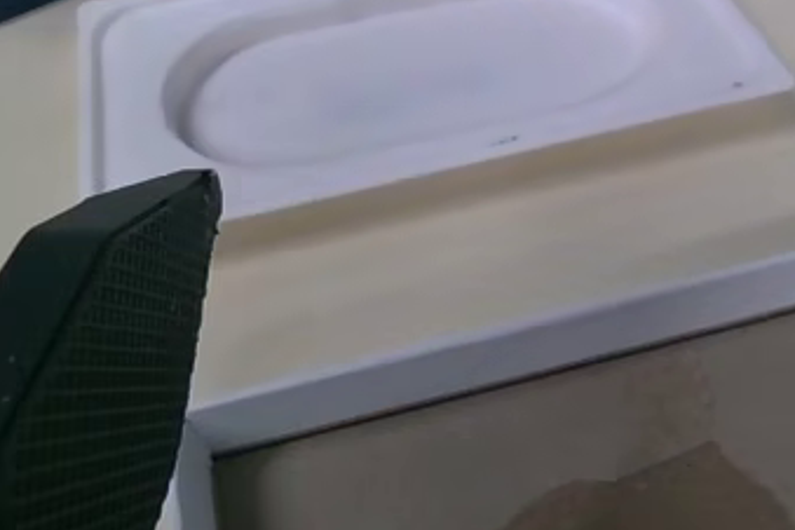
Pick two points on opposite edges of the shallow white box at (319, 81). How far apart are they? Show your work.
Actual size ≈ 16.6 cm
Edge pixels: (83, 123), (735, 9)
Size in the image = √((735 − 83)² + (123 − 9)²) = 662 px
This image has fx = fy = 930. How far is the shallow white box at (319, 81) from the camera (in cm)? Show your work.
Distance from the camera = focal length × actual size / size in the image = 930 × 16.6 / 662 = 23.3 cm
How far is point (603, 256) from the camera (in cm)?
19.5
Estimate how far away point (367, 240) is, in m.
0.200
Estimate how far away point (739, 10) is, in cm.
24.5
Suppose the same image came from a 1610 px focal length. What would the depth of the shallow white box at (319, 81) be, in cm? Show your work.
Distance from the camera = focal length × actual size / size in the image = 1610 × 16.6 / 662 = 40.4 cm
